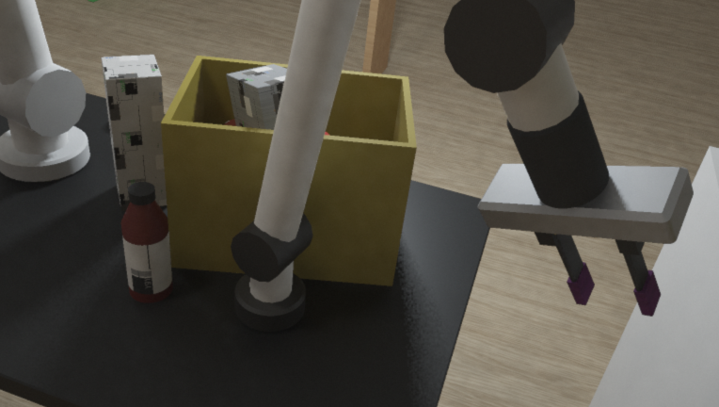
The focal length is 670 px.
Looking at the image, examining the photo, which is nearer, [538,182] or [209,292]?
[538,182]

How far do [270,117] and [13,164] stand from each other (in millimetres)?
451

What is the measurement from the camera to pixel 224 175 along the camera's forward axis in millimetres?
821

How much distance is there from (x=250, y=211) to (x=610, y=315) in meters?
1.300

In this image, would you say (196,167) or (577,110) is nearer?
(577,110)

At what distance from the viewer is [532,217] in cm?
54.0

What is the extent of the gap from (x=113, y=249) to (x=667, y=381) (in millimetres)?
754

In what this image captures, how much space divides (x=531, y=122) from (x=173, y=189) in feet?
1.667

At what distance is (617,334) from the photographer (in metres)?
1.759

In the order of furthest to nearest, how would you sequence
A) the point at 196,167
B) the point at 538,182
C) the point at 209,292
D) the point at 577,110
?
1. the point at 209,292
2. the point at 196,167
3. the point at 538,182
4. the point at 577,110

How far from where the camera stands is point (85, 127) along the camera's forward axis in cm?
117.7

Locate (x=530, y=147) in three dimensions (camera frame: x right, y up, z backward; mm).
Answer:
(123, 40, -483)

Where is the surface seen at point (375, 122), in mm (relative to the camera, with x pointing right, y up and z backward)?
(23, 119, -992)

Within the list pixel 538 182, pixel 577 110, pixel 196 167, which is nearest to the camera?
pixel 577 110

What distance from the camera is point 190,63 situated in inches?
111.85

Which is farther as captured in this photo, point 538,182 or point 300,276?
point 300,276

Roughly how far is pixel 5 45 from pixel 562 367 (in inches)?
53.79

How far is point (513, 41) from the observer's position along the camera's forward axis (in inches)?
16.33

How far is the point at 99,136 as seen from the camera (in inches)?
45.64

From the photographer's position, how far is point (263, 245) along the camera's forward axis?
755 mm

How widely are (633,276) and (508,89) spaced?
22.5 cm

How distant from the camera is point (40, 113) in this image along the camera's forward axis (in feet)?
3.198

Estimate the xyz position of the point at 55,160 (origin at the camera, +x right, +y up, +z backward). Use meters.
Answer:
(-0.462, 0.065, -1.024)
